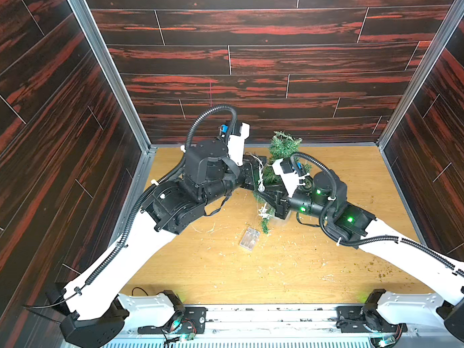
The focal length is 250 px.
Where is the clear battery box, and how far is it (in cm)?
(250, 238), 91.2 cm
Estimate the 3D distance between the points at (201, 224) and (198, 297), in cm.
25.5
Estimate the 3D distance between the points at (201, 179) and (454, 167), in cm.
84.6
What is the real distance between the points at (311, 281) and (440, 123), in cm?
71.3
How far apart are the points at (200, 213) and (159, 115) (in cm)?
82.3
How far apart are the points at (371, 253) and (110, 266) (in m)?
0.491
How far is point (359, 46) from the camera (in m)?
0.867
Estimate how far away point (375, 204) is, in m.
1.016
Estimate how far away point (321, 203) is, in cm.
53.7
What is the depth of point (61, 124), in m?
0.718
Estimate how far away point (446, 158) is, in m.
0.836
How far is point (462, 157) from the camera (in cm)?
77.4
